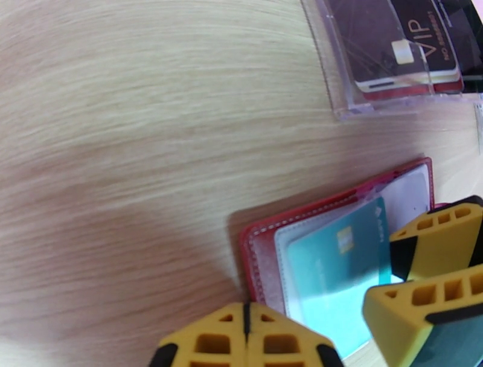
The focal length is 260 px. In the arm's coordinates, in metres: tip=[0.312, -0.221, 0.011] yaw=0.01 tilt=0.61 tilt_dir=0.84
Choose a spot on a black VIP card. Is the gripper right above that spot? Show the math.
Black VIP card: at (410, 42)
Where the gripper would land: (244, 307)
Error right in the picture ≈ 0.063 m
Error up in the picture ≈ 0.114 m
Picture right, in the arm's axes = (cos(yaw), sin(yaw)) = (cos(0.01), sin(0.01)) = (1.000, 0.010)
Picture up, in the arm's axes = (-sin(yaw), cos(yaw)) = (-0.010, 1.000)
Move = error right × picture right + error up × picture up = 0.063 × (1.000, 0.010) + 0.114 × (-0.010, 1.000) = (0.062, 0.115) m
Goal = tip + move = (0.312, -0.221) + (0.062, 0.115) = (0.374, -0.106) m
Distance to move = √(0.062² + 0.115²) = 0.131 m
Lined up (within 0.02 m)? 0.131 ≥ 0.02, so no
